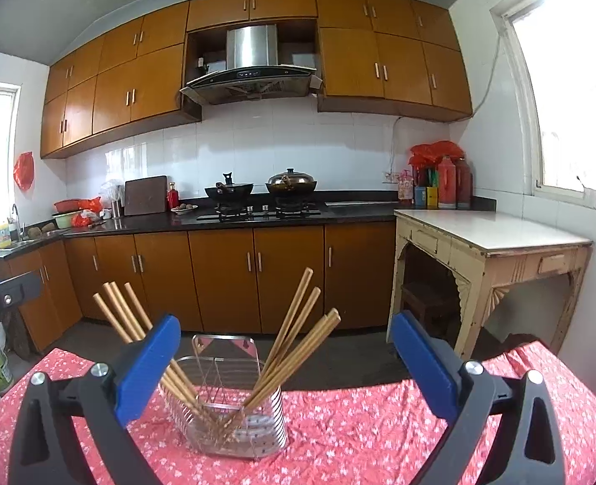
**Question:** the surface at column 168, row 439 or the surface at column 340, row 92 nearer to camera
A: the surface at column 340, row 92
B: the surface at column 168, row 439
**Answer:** B: the surface at column 168, row 439

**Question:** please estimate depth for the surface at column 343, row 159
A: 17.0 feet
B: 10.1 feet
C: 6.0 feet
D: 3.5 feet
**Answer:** C: 6.0 feet

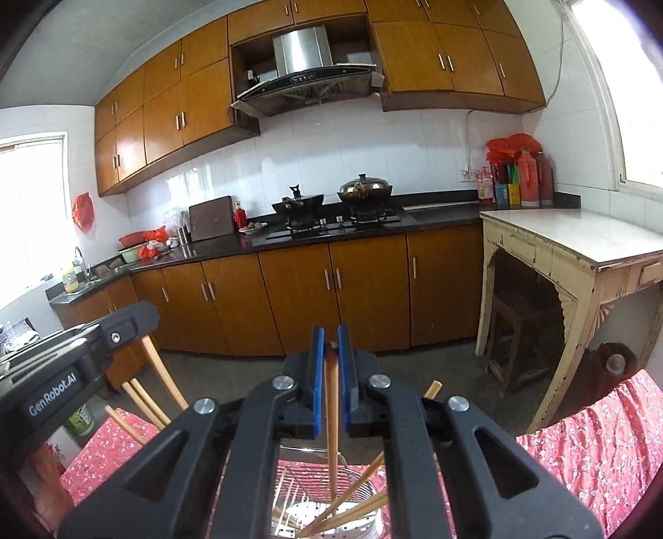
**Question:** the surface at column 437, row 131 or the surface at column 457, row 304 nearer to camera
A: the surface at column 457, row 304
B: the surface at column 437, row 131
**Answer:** A: the surface at column 457, row 304

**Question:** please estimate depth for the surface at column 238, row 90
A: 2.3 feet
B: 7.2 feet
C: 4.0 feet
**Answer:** C: 4.0 feet

